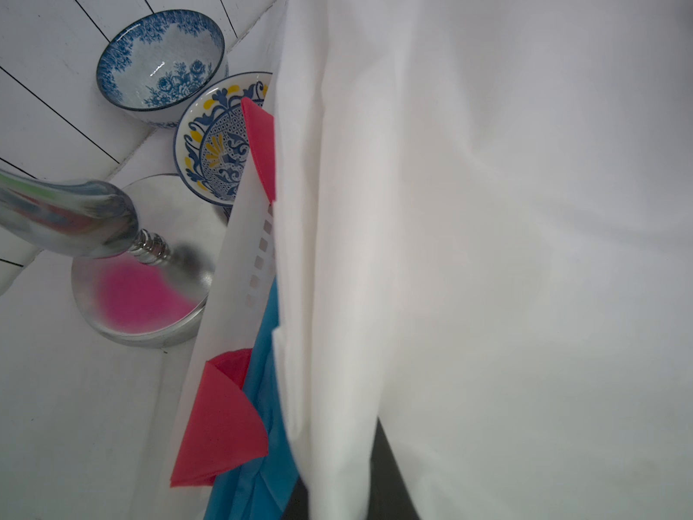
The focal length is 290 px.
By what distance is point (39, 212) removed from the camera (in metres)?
0.144

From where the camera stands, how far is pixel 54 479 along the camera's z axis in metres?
0.218

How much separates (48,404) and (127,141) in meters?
0.242

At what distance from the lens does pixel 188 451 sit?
0.117m

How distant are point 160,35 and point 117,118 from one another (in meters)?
0.090

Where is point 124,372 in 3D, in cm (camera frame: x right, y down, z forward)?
(-18.7, 8.8, 23.9)

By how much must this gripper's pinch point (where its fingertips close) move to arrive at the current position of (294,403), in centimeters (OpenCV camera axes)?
(-1.0, -1.7, -2.2)

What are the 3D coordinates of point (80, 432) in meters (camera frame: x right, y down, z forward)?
(-0.214, 0.130, 0.227)

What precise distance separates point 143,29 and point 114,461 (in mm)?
366

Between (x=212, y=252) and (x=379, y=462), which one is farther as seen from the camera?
(x=212, y=252)

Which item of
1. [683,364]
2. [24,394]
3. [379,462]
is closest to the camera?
[379,462]

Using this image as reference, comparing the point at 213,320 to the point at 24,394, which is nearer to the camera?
the point at 213,320

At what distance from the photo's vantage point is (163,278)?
23.7cm

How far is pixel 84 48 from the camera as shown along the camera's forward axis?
25.3cm

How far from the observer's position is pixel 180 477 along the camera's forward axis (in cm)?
11.3

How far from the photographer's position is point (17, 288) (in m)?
0.268

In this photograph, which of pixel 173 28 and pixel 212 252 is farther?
pixel 173 28

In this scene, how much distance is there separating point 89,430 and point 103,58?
12.06 inches

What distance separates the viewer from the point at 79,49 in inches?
9.85

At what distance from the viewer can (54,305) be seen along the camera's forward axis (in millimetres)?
260

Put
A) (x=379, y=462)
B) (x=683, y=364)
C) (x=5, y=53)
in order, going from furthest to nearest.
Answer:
(x=5, y=53) → (x=683, y=364) → (x=379, y=462)

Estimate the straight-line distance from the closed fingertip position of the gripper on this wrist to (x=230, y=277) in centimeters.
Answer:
9.9

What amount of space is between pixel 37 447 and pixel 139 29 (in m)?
0.360

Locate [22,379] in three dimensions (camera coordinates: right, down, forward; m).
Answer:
(-0.280, 0.096, 0.242)

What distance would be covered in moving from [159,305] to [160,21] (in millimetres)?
266

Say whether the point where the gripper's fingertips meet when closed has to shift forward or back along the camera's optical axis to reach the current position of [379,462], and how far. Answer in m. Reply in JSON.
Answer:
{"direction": "back", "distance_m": 0.027}

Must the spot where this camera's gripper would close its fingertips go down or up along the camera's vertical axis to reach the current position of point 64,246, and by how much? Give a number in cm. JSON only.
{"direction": "up", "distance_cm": 5.8}
